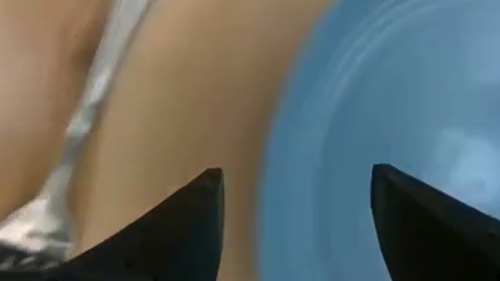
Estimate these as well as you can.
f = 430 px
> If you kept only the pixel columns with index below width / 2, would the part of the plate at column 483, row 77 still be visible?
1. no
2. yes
1
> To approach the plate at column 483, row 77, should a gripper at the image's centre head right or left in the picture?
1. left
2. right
2
